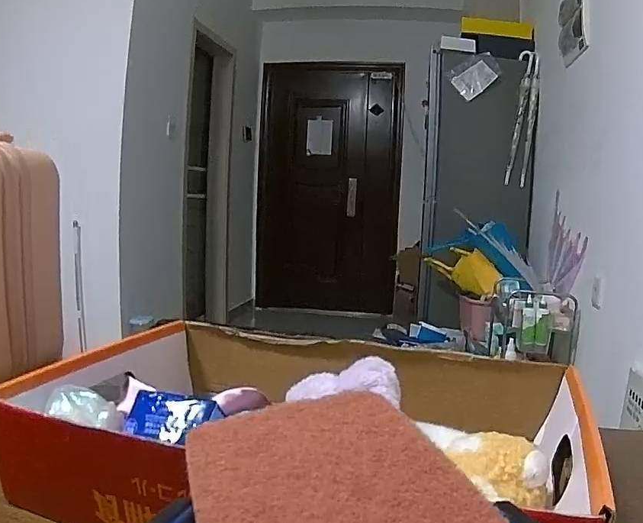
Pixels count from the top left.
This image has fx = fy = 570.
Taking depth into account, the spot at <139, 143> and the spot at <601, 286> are 2.27 m apart.
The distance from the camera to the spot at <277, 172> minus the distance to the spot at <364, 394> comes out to 4.57 m.
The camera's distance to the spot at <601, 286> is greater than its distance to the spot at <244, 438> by 1.43 m.
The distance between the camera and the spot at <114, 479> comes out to 0.25 m.
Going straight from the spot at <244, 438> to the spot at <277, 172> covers 4.67 m.
